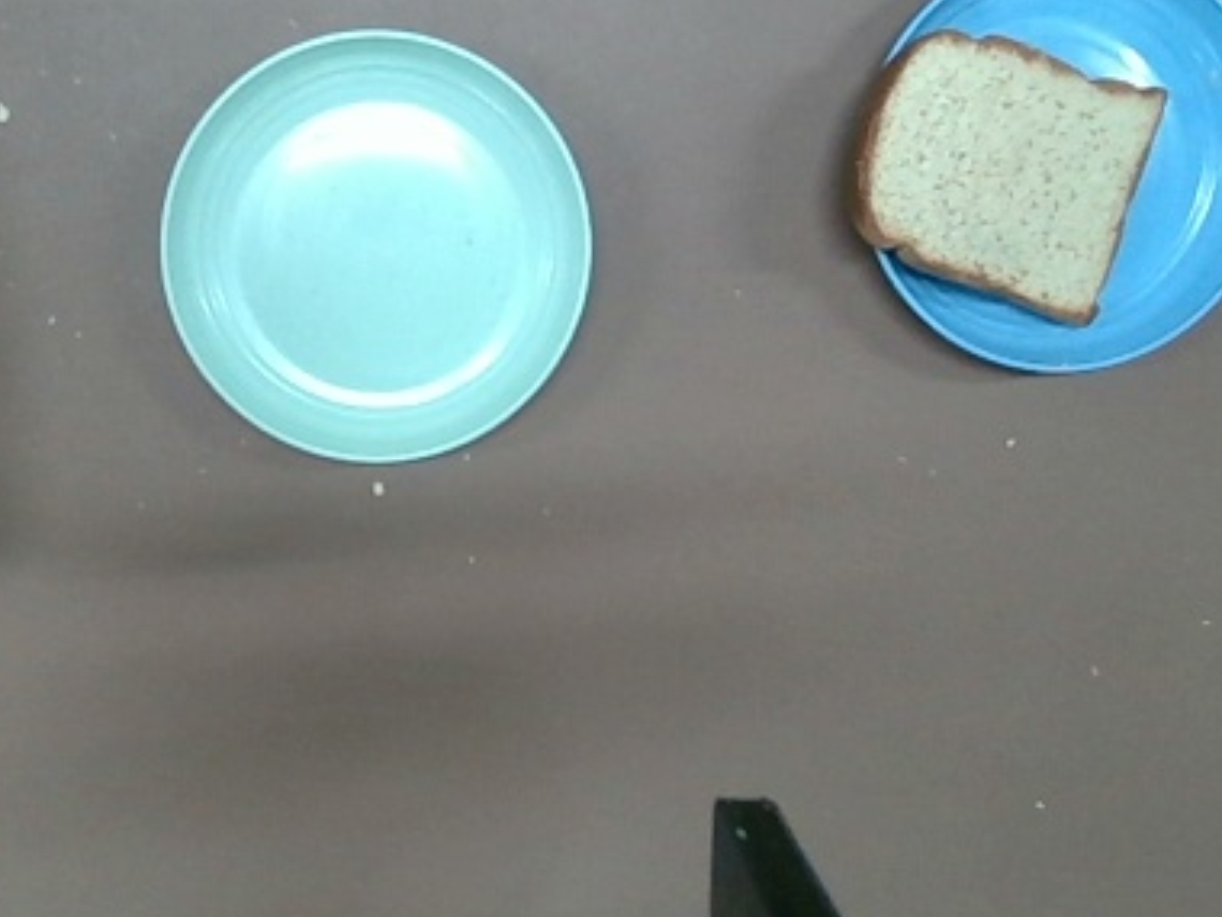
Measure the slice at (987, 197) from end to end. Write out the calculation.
Physical span ≈ 10.8 cm
Edge pixels: (960, 280), (1038, 48)
Span in pixels = √((1038 − 960)² + (280 − 48)²) = 245 px
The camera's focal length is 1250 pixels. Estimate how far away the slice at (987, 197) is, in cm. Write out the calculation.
Depth = focal length × physical span ÷ span in pixels = 1250 × 10.8 ÷ 245 = 55.1 cm
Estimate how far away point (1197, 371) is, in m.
0.61
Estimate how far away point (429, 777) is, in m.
0.63
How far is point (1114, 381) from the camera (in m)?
0.61
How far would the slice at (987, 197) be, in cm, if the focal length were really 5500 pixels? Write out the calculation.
Depth = focal length × physical span ÷ span in pixels = 5500 × 10.8 ÷ 245 = 242.4 cm
